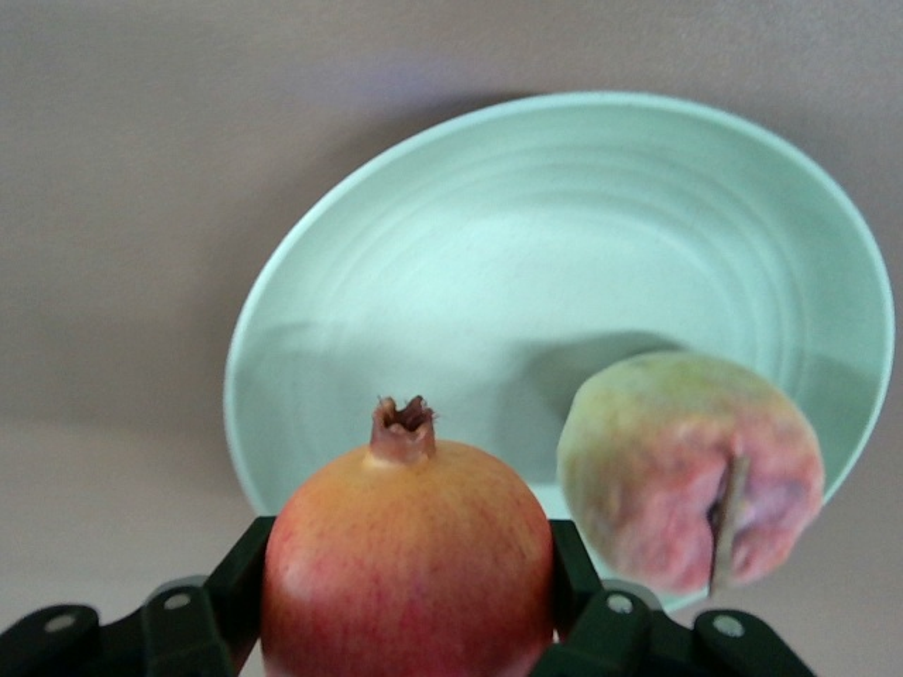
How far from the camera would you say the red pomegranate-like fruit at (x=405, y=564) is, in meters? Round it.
~0.11 m
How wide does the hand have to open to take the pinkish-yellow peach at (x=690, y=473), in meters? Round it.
~0.08 m
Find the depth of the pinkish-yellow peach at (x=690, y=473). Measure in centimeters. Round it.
~15 cm
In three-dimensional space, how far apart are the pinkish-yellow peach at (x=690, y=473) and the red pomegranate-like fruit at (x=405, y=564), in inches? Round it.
~3 in
